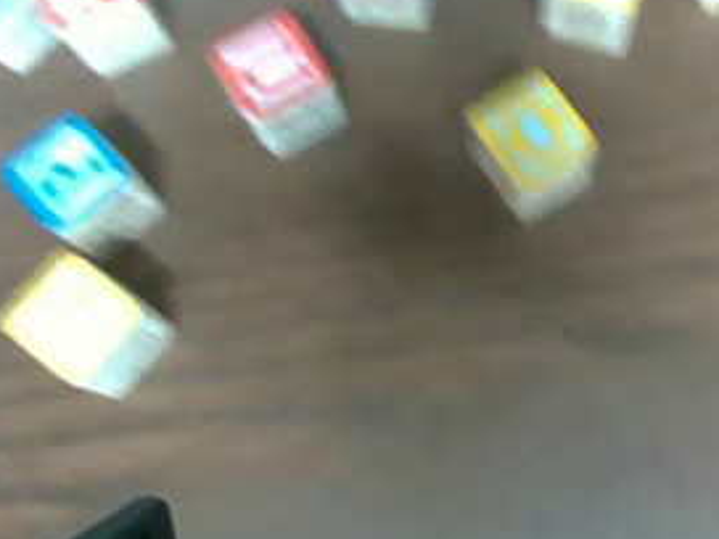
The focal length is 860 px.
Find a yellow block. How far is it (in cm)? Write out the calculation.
Position in the image: (522, 117)
Opposite edges: (496, 158), (569, 106)
Apparent span = √((569 - 496)² + (158 - 106)²) = 90 px
Real span ≈ 2.9 cm
Distance = focal length × real span / apparent span = 860 × 2.9 / 90 = 27.7 cm
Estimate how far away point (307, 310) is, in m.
0.29
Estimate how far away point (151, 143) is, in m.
0.31
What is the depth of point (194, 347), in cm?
28.5
